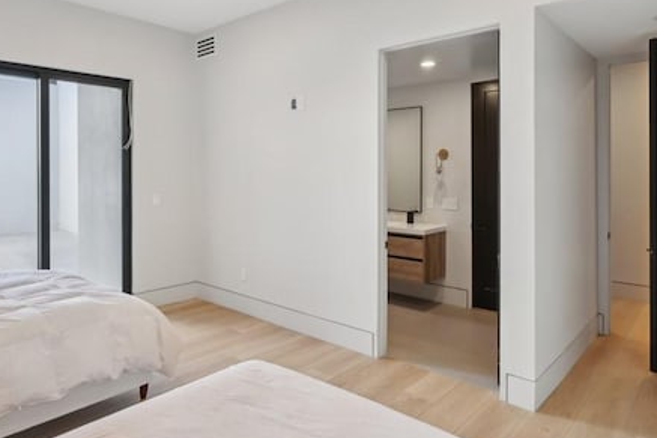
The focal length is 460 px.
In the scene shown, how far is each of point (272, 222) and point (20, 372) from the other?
2.48 meters

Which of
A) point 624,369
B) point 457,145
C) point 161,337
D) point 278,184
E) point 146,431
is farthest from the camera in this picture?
point 457,145

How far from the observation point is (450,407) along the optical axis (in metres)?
2.95

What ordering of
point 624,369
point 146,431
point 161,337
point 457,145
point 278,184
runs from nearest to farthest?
point 146,431 → point 161,337 → point 624,369 → point 278,184 → point 457,145

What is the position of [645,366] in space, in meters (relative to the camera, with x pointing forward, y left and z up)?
(3.60, -2.30, -1.06)

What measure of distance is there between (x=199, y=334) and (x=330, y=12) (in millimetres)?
2992

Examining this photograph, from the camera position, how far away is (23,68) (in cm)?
373

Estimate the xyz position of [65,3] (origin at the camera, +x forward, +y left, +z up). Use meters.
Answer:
(3.85, 2.41, 1.96)

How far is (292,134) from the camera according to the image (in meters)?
4.09

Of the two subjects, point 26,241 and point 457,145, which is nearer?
point 26,241

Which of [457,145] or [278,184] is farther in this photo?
[457,145]

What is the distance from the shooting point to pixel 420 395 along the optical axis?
3.09 metres

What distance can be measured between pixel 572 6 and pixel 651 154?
4.20 ft

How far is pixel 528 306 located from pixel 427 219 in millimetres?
2479

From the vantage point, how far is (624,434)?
2.70m

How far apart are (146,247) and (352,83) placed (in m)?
2.73

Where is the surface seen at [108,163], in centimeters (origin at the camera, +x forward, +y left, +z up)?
(449, 226, 57)

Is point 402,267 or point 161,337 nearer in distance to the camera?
point 161,337

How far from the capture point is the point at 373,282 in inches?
143

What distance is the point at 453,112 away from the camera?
16.5 ft

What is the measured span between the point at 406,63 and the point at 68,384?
3671 millimetres

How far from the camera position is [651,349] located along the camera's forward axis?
11.3ft

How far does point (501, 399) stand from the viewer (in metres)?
3.04
